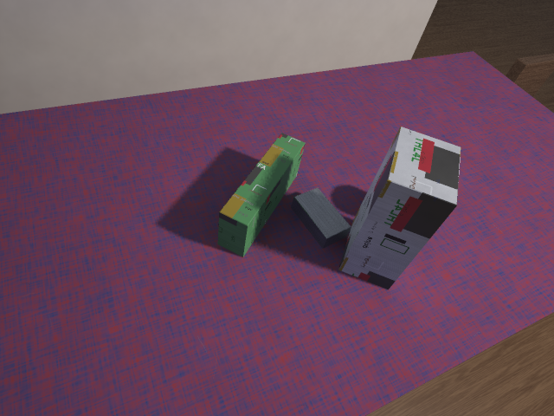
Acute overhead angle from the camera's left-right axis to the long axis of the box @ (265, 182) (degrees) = 64
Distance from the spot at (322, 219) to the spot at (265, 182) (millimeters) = 102
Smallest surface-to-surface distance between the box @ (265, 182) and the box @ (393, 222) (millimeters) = 114
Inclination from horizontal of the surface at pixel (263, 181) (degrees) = 0
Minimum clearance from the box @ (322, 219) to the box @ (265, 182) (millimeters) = 20
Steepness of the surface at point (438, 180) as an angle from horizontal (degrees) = 0
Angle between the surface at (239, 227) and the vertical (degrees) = 1
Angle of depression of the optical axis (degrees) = 50
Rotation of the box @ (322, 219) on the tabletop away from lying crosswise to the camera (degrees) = 58
